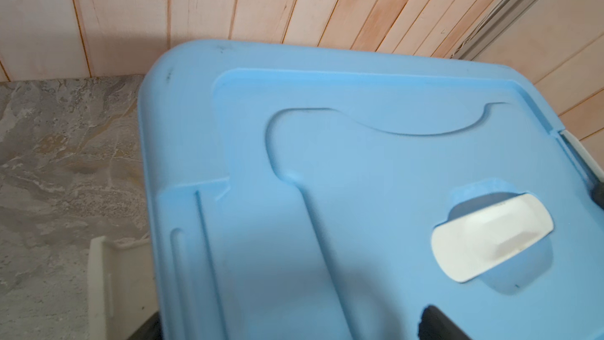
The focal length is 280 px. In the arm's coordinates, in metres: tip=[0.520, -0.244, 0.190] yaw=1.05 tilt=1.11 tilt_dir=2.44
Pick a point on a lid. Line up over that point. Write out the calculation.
Lid: pixel (313, 156)
Going straight down, the gripper lands at: (292, 326)
Gap right in the image ≈ 0.008 m
Gap up in the image ≈ 0.064 m
Image right, in the arm's axes = (cos(yaw), sin(yaw)) = (cos(1.05), sin(1.05)) = (0.498, 0.867)
Image up, in the arm's axes = (-sin(yaw), cos(yaw)) = (-0.867, 0.498)
Move = gap right × image right + gap up × image up = 0.008 × (0.498, 0.867) + 0.064 × (-0.867, 0.498) = (-0.052, 0.039) m
New position = tip + move = (0.520, -0.244) + (-0.052, 0.039) = (0.468, -0.205) m
Distance to move = √((-0.052)² + 0.039²) = 0.065 m
Lined up before moving (within 0.02 m)? 0.065 ≥ 0.02, so no
